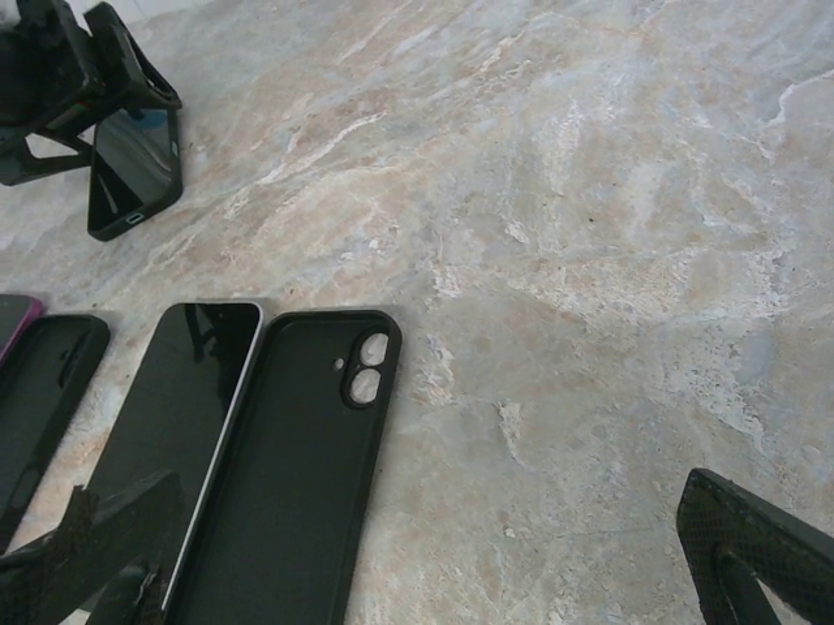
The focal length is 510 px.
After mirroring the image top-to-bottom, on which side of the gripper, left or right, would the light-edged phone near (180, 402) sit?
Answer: Left.
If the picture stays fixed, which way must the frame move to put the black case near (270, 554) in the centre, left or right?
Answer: Left.
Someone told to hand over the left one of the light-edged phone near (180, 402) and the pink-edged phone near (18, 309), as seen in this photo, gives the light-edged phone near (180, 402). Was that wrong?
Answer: Yes.
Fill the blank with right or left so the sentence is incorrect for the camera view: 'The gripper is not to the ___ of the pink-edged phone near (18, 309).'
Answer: Right.
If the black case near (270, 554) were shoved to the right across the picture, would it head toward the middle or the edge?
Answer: The middle.
